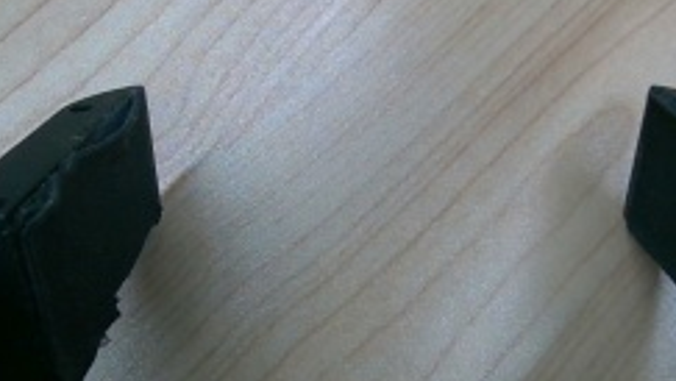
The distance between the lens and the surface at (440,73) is eleven centimetres.
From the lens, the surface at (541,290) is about ten centimetres away.
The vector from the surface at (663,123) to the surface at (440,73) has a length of four centimetres.
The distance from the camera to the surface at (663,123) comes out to eight centimetres.
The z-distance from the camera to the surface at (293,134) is eleven centimetres.
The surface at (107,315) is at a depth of eight centimetres.
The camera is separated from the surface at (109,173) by eight centimetres.
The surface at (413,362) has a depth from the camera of nine centimetres.
